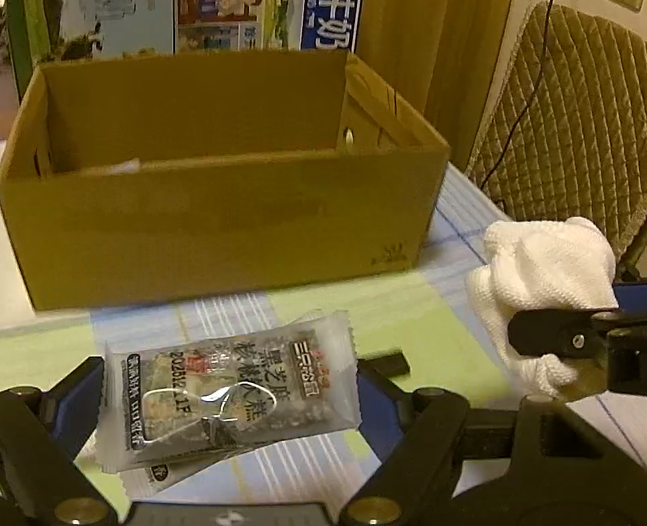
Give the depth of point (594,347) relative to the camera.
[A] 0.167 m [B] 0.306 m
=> A
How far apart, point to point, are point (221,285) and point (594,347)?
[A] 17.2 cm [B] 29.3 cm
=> B
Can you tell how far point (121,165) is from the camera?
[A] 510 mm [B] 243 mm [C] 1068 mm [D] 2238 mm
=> A
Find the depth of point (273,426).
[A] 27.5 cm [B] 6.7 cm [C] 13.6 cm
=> C
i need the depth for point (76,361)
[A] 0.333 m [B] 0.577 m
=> A
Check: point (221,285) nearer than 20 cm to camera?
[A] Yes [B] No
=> B
